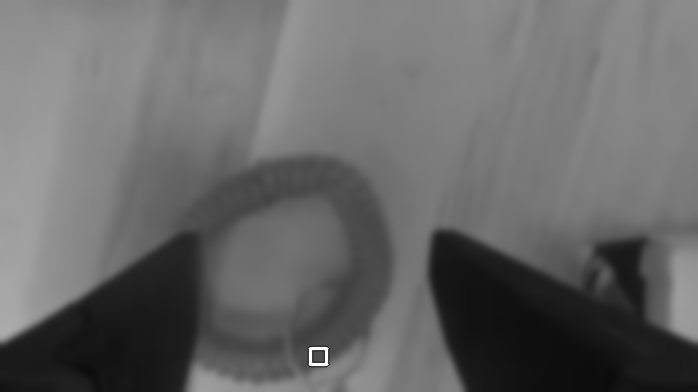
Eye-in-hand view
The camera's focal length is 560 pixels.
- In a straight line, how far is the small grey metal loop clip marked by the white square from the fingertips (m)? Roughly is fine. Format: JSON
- {"answer_m": 0.03}
